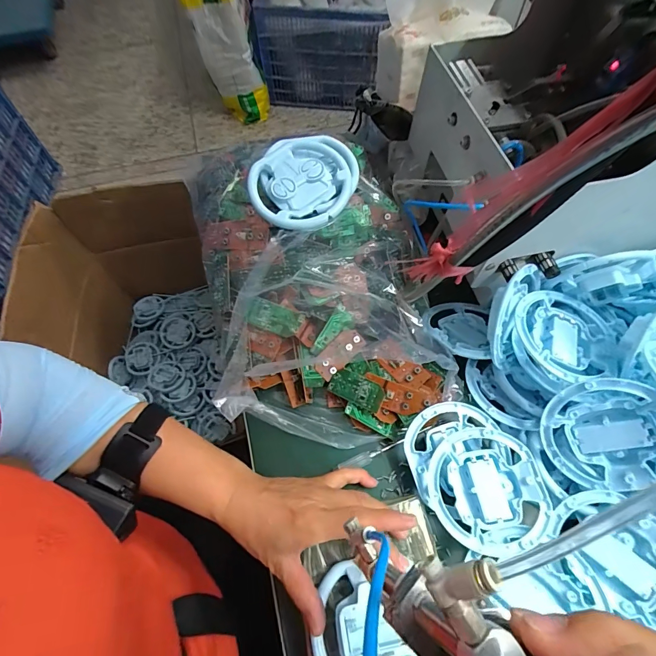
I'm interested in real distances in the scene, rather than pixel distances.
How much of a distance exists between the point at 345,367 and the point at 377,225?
0.529ft

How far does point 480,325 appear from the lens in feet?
1.457

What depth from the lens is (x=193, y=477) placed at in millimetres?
316

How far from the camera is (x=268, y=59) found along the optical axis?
4.998ft

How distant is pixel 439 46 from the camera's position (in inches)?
14.91

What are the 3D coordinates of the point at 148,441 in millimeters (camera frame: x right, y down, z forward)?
(-151, 96, 316)

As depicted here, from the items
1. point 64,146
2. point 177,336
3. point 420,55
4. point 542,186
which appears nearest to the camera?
point 542,186

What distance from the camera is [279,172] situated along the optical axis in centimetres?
39.0

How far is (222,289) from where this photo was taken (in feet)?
1.290

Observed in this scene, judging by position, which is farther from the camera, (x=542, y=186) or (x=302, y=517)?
(x=302, y=517)

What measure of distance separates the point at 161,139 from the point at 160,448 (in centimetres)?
169.5

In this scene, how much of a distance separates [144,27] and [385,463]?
1.999 metres

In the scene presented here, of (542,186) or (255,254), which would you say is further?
(255,254)

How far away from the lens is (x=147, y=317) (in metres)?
1.217

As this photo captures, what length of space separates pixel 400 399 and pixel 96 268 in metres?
1.041

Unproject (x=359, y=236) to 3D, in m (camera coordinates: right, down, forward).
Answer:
(0.035, -0.102, 0.415)

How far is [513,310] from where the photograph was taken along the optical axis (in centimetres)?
37.4

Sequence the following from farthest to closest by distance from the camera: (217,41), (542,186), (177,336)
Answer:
1. (217,41)
2. (177,336)
3. (542,186)

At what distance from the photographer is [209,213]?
0.431 m

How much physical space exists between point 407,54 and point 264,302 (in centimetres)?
35.0

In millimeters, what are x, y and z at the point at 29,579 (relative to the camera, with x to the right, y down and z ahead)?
(-134, 113, 168)

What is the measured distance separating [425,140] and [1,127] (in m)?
1.511
